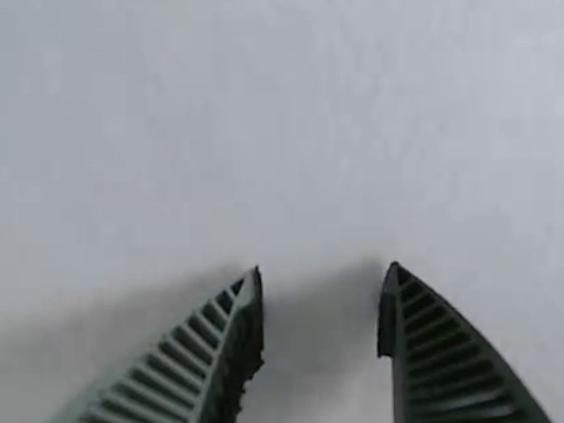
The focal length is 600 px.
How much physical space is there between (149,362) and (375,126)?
0.066 m

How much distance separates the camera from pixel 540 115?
132 mm

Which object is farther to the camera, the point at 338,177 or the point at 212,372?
the point at 338,177

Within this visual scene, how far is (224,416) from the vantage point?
9.7 centimetres

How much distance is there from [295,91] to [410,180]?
0.102 ft

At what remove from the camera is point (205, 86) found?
125 millimetres

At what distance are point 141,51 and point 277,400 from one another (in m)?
0.077

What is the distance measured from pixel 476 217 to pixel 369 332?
34 mm

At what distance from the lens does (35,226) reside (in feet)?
0.398

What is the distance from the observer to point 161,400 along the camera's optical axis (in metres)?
0.091

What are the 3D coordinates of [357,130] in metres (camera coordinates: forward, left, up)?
(0.128, -0.016, 0.017)

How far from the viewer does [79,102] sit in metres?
0.123

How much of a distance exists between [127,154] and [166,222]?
0.016 meters

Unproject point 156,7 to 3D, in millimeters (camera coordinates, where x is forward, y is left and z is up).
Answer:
(124, 26, 42)

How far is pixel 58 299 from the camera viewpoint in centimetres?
12.2

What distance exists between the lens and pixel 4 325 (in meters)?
0.121

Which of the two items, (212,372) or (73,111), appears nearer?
(212,372)

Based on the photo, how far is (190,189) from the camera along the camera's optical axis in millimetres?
124

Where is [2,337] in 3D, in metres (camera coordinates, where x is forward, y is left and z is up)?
(0.121, 0.054, -0.024)

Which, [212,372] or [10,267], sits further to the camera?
[10,267]
